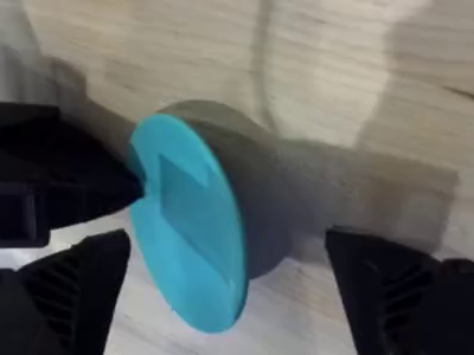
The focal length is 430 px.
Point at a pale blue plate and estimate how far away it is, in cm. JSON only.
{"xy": [186, 213], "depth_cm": 22.2}
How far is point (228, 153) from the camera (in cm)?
22.3
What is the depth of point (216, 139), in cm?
22.2
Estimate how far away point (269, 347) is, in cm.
28.1
